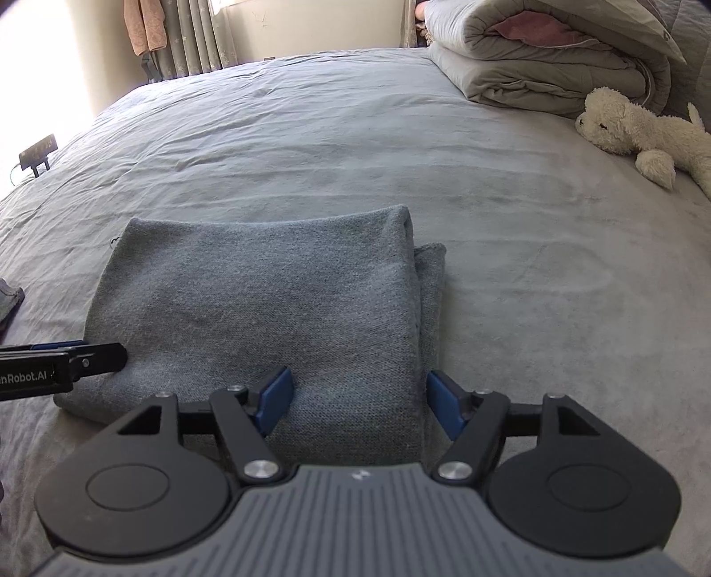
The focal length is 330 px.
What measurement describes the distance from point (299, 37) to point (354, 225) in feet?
8.055

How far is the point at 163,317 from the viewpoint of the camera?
0.188m

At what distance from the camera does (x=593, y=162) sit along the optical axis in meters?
0.352

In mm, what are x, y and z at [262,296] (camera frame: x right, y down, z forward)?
(-57, 1, 193)

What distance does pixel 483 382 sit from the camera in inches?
6.94

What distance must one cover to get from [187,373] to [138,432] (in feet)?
0.332

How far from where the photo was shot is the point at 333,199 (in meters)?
0.314

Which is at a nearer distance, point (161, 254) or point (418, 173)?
point (161, 254)

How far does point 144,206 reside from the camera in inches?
13.73

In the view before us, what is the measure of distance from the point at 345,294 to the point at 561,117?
1.936ft

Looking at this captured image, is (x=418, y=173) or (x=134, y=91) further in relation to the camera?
(x=134, y=91)

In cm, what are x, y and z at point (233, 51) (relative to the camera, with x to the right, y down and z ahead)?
(-91.8, -179.3, 182.3)

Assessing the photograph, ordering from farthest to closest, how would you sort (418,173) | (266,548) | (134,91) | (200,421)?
(134,91) > (418,173) > (200,421) > (266,548)

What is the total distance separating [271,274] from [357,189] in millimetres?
161

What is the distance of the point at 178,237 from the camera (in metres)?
0.244

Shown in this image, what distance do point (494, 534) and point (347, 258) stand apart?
0.620ft

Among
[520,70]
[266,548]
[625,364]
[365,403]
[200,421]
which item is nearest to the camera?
[266,548]

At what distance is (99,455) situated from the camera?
0.158 ft

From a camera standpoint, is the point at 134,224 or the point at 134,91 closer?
the point at 134,224

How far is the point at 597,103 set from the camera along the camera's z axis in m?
0.359

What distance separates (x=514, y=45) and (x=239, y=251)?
2.011 feet

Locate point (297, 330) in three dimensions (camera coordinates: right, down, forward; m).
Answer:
(-0.033, 0.020, 0.177)

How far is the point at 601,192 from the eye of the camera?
30.6cm
